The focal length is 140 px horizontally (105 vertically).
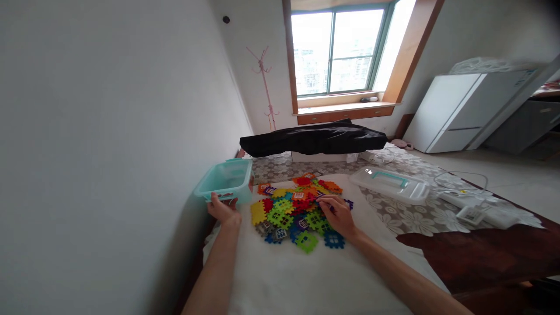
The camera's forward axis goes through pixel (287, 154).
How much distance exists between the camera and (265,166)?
0.77 metres

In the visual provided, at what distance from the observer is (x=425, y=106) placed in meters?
1.87

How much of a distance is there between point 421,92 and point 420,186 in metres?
2.34

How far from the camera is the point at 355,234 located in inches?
14.07

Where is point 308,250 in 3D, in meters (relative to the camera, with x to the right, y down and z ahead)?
(0.057, 0.340, 0.371)

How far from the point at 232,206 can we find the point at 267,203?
0.12 meters

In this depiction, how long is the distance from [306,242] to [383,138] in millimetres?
619

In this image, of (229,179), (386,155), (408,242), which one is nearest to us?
(408,242)

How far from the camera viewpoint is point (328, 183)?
0.58m

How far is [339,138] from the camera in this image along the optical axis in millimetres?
624

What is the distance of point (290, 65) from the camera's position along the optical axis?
4.889ft

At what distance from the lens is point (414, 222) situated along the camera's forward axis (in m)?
0.42

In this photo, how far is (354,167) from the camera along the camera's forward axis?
695 millimetres

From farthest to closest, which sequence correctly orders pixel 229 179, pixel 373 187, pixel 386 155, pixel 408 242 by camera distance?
1. pixel 386 155
2. pixel 229 179
3. pixel 373 187
4. pixel 408 242

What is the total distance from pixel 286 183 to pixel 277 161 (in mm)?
248

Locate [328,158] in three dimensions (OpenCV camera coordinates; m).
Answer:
(0.233, 0.030, 0.788)

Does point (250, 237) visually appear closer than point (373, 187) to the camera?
Yes

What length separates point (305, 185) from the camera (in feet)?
1.85

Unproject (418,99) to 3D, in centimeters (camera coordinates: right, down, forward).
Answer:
(192.8, -107.2, 202.4)

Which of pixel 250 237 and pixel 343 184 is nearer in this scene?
pixel 250 237

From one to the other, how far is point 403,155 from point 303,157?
55.6 cm

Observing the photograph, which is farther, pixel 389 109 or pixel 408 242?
pixel 389 109

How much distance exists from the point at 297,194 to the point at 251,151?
1.263 ft
